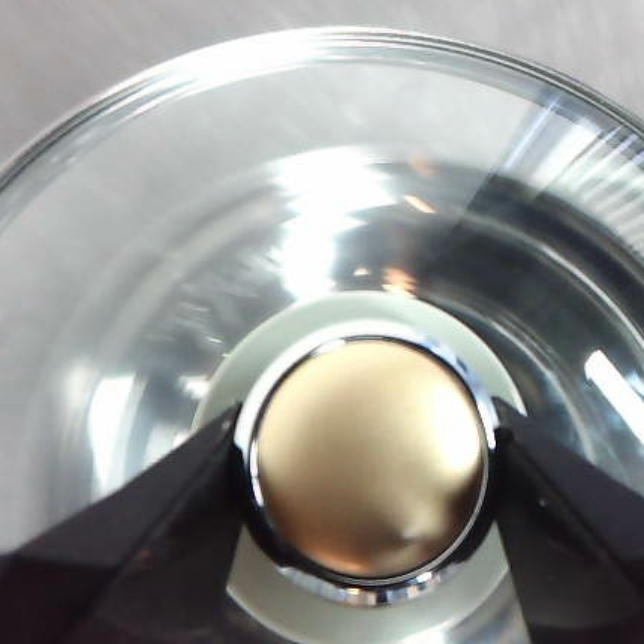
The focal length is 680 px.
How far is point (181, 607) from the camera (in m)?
0.092
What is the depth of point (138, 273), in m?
0.186
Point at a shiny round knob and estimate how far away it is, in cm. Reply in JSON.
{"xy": [372, 442], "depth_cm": 10.6}
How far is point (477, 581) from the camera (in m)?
0.122
